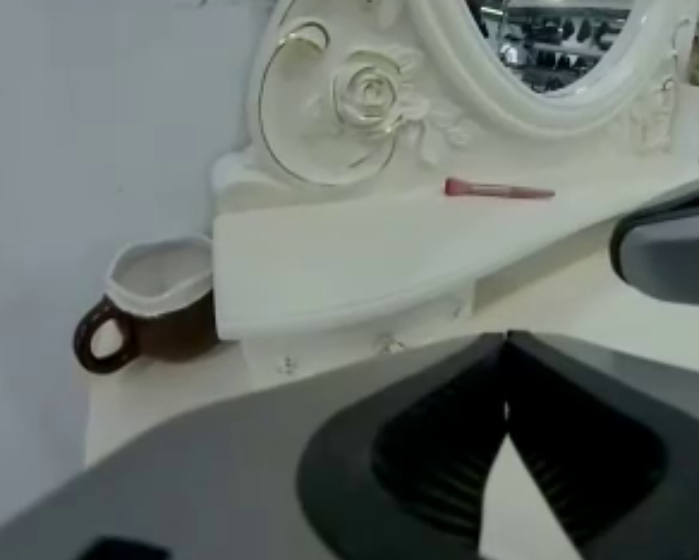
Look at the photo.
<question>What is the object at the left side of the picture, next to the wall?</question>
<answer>A brown and white mug</answer>
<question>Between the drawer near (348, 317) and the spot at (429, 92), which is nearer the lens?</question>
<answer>drawer near (348, 317)</answer>
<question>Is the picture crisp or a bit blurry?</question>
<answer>A bit blurry</answer>
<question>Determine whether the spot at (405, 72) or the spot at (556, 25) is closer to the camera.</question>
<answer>spot at (405, 72)</answer>
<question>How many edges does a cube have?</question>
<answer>A cube has twelve edges.</answer>
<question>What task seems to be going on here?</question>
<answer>A gripper seems to be working at a white dressing table, perhaps to pick up or move something on it.</answer>
